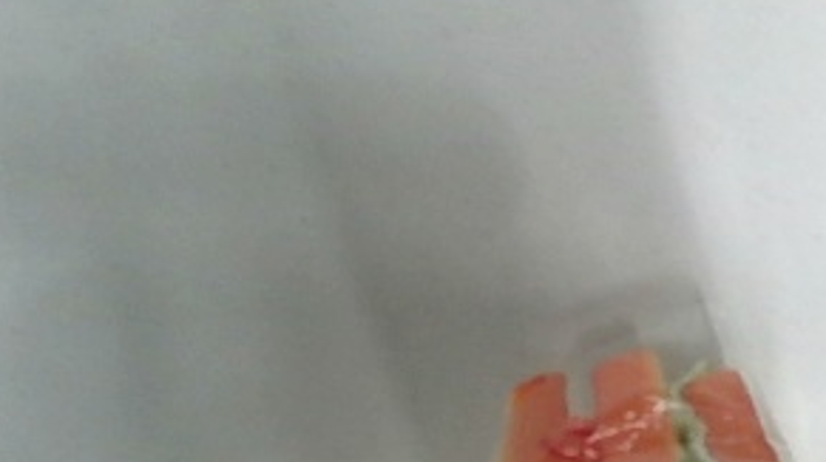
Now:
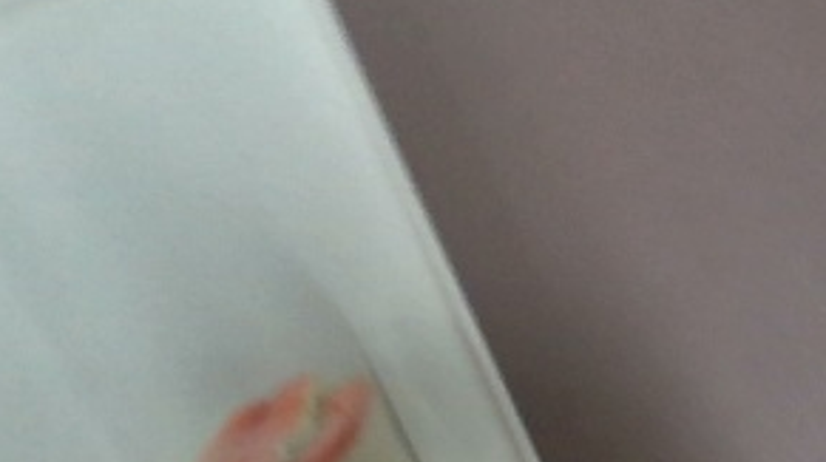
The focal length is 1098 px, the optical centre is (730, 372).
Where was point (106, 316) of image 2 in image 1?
[440, 217]
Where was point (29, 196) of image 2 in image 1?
[371, 19]
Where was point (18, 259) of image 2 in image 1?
[335, 105]
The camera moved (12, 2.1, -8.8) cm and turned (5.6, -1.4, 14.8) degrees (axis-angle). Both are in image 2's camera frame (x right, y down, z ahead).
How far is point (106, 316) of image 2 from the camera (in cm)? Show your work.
In image 1: (440, 217)
Lens distortion: small
With the camera's turn undone = (440, 217) rotated by (-5.6, 1.4, -14.8) degrees = (454, 399)
Shift in x = 454 − 106 = 348 px
Pixels from centre = 454 − 730 = -276 px
Depth = (focal length × move right − pixels from centre × move ahead) / shift = (1098 × 12 − (-276) × (-8.8)) / 348 = (13176 − 2428.8) / 348 = 10747.2 / 348 = 30.9 cm
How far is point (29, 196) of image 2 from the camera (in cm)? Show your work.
In image 1: (371, 19)
Lens distortion: too large to triangulate
Depth by eye ≈ 30.4 cm
